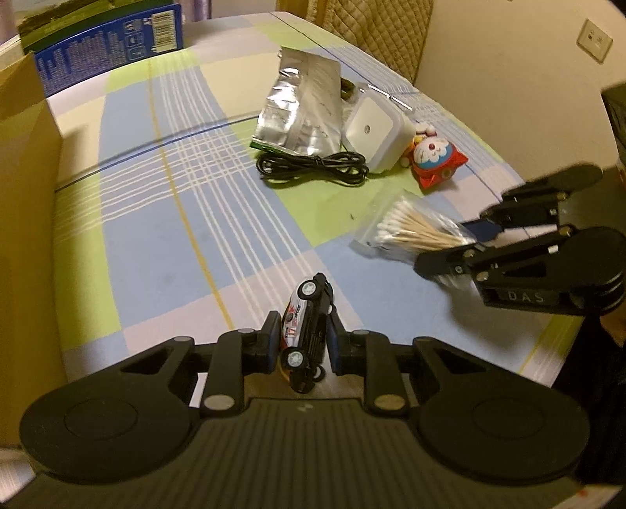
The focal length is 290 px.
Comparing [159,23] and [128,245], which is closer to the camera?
[128,245]

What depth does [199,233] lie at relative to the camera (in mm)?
208

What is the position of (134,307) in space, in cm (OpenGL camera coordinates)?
(-11.6, -3.9, -17.0)

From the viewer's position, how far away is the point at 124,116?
27.8 centimetres

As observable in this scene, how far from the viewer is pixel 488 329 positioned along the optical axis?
19.2 centimetres

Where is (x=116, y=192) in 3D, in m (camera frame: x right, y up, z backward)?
(-0.172, 0.050, -0.218)

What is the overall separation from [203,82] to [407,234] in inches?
12.87

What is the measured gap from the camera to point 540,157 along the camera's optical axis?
0.590 m

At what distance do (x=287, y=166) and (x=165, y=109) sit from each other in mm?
185

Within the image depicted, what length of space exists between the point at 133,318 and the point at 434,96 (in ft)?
3.420

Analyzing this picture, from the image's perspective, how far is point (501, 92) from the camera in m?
0.614

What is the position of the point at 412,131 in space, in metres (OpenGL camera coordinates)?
(0.091, 0.101, -0.226)

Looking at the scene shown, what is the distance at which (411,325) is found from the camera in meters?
0.188

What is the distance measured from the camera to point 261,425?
5.4cm

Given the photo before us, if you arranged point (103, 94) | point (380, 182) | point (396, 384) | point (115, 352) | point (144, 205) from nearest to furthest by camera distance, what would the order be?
point (396, 384) < point (115, 352) < point (144, 205) < point (380, 182) < point (103, 94)

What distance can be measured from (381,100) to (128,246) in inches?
9.66

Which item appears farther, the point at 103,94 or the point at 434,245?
the point at 103,94

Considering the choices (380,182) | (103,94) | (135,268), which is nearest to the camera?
(135,268)

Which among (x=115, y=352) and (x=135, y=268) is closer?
(x=115, y=352)

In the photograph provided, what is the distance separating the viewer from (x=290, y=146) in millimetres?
253

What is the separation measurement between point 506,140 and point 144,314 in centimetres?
93.6

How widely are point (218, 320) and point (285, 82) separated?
22.7 cm

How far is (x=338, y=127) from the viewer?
0.898 feet
